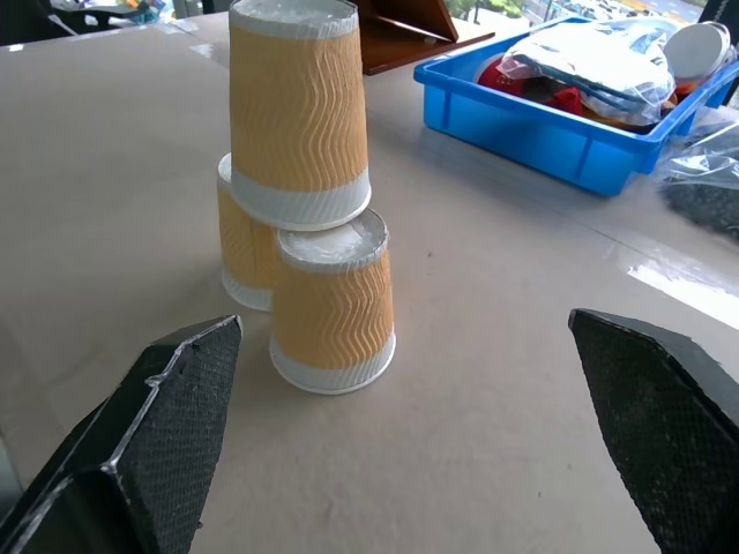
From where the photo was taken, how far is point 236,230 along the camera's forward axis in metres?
0.261

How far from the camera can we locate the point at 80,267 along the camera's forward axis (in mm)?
315

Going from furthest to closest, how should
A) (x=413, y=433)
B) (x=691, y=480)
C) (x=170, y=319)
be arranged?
1. (x=170, y=319)
2. (x=413, y=433)
3. (x=691, y=480)

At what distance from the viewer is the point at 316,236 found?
0.220m

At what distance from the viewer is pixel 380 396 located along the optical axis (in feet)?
0.821

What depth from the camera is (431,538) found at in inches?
7.80

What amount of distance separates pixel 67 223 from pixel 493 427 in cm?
34.0

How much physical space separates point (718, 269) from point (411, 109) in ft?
1.112

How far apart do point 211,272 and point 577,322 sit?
266mm

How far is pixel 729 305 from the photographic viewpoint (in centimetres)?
31.6

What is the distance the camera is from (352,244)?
217 millimetres

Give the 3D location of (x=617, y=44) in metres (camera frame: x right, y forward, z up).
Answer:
(0.261, 0.461, 0.239)

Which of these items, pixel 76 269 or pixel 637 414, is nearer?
pixel 637 414

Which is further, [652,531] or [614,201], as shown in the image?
[614,201]

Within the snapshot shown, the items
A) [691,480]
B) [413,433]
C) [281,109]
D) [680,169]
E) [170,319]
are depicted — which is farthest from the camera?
[680,169]

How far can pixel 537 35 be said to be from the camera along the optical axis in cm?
47.7

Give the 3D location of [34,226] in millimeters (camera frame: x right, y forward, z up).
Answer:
(-251, 344, 39)

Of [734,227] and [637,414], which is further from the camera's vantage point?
[734,227]

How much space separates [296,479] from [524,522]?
106 millimetres

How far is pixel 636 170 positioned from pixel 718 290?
11.7 centimetres

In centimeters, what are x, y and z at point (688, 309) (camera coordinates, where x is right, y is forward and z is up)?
(22.6, 31.2, -2.3)

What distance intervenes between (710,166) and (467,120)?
20.7cm

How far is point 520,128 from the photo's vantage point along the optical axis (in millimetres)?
415
